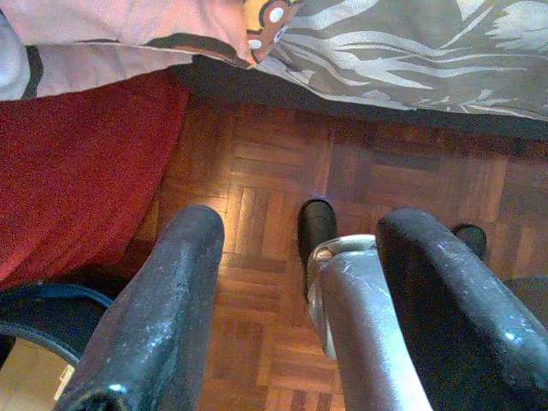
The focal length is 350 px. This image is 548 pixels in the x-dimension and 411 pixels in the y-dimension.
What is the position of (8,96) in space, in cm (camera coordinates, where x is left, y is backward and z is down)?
(19.2, -24.8, -7.9)

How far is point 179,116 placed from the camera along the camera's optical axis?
1.926 ft

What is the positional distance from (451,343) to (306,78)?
369mm

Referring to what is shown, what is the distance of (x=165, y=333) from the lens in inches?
2.19

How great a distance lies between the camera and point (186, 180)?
0.649 m

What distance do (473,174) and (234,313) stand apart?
0.528 meters

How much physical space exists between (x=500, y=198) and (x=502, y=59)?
1.421 ft

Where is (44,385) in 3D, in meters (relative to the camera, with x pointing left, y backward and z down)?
(0.354, -0.528, 0.281)

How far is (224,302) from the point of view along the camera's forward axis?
66.7 centimetres

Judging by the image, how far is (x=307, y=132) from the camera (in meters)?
0.637

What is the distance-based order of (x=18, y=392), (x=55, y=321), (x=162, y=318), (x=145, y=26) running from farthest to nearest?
(x=18, y=392) → (x=55, y=321) → (x=145, y=26) → (x=162, y=318)

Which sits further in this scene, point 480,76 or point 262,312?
point 262,312

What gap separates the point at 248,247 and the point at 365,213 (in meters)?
0.231

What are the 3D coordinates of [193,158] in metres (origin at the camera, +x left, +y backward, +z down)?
(0.150, -0.645, -0.086)

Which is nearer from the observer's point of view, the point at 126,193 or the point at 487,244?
the point at 126,193

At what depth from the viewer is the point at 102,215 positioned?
1.601 feet

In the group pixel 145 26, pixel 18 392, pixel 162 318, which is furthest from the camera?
pixel 18 392

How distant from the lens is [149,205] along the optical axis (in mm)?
638

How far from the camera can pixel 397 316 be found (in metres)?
0.090

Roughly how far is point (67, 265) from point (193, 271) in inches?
19.43

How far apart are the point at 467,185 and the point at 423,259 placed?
2.160ft

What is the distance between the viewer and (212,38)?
0.249 meters

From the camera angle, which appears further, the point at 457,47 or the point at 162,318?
the point at 457,47
